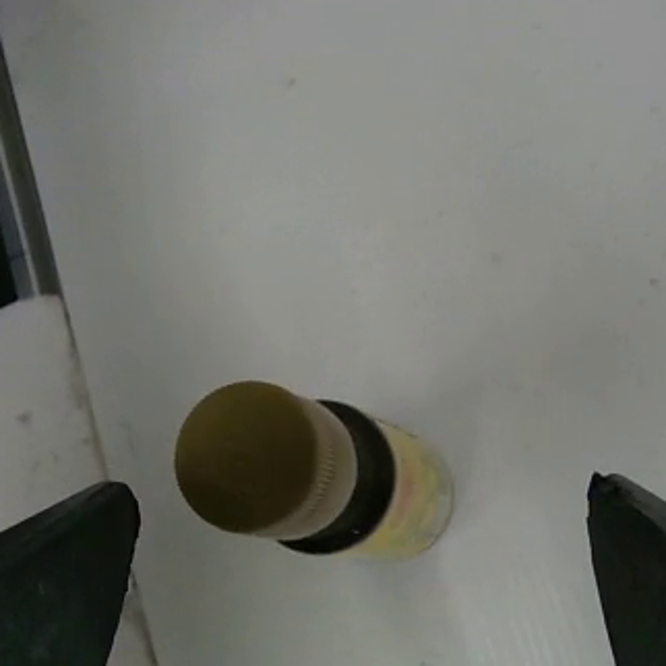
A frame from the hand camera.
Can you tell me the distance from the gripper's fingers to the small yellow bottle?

approximately 0.009m

